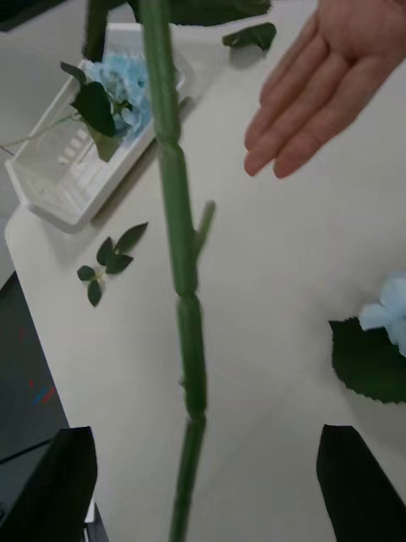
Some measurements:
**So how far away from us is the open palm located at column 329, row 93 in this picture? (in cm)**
That's 19.6 cm.

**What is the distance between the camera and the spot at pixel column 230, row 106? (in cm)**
52.7 cm or so.

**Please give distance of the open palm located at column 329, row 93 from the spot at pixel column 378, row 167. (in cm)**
It's about 17.9 cm.

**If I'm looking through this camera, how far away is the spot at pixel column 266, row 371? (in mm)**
Looks like 327 mm.

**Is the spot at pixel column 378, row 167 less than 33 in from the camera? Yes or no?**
yes

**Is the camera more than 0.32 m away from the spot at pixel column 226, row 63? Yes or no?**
yes

